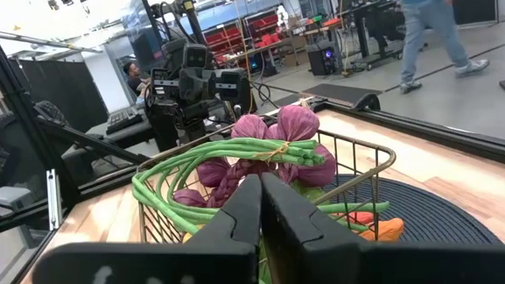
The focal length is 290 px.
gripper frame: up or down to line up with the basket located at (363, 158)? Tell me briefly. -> It's down.
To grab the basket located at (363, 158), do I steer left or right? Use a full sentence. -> For alignment with the basket located at (363, 158), the direction of travel is right.
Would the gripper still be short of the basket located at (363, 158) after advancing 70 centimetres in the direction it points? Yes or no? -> No.
